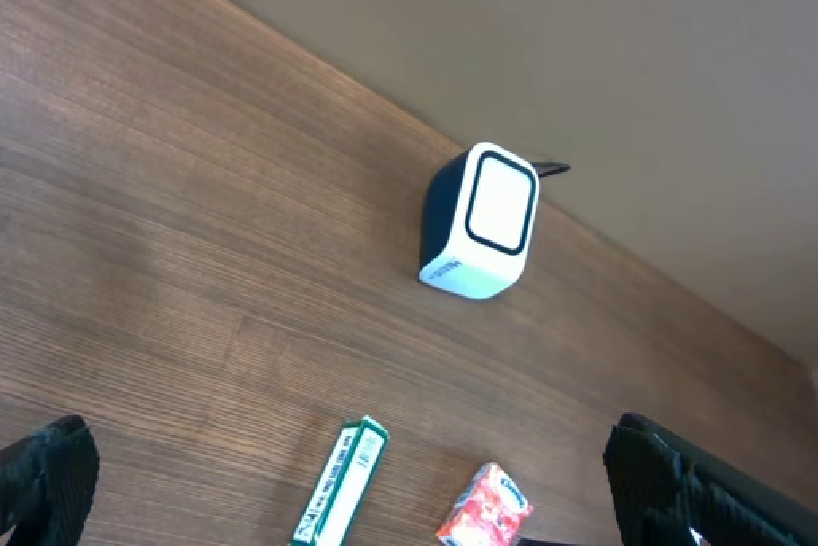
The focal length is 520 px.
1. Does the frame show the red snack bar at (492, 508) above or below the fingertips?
Below.
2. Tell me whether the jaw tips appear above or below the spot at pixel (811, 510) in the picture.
Above.
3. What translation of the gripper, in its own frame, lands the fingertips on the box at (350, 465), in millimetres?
left 2, down 210 and forward 185
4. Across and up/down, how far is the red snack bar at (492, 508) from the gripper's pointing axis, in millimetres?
right 110 and down 285
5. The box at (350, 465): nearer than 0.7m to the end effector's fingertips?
Yep.
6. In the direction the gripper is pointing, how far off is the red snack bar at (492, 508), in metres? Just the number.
0.210
